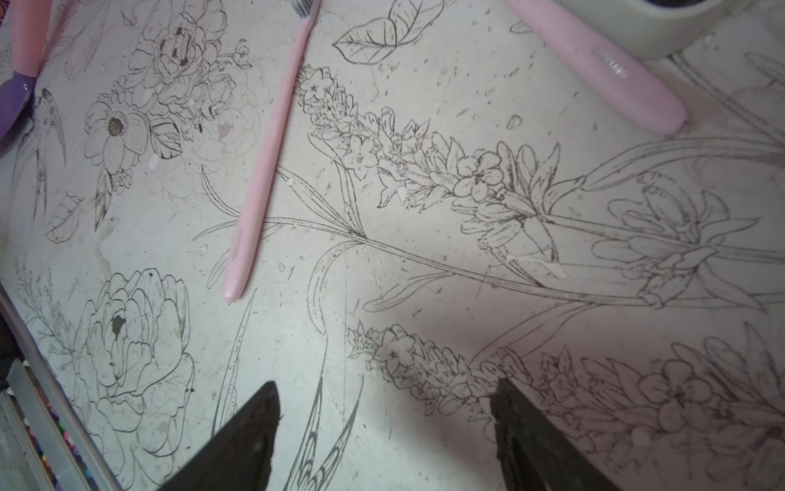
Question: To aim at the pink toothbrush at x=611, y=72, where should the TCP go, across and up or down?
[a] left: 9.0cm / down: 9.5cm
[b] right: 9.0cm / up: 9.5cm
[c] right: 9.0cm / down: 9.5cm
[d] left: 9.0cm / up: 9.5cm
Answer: b

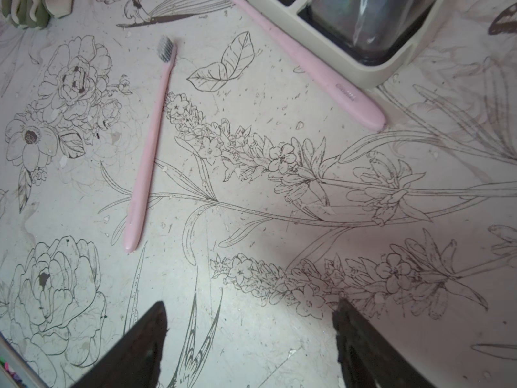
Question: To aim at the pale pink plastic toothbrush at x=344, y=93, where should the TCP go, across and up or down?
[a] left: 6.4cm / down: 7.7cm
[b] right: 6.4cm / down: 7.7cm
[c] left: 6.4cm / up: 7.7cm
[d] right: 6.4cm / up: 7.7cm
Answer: d

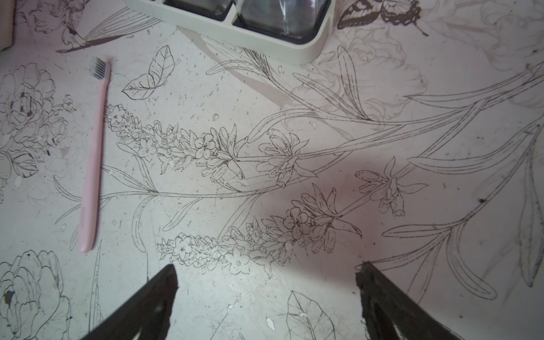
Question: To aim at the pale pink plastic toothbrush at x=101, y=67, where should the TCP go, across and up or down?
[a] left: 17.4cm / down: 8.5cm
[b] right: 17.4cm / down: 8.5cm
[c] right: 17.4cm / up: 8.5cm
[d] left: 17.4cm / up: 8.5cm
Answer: d

